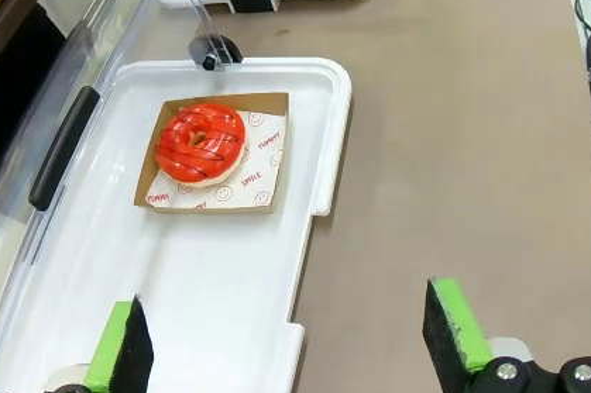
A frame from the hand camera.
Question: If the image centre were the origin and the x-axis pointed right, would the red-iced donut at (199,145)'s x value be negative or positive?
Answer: negative

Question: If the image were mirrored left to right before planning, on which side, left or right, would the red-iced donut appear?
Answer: right

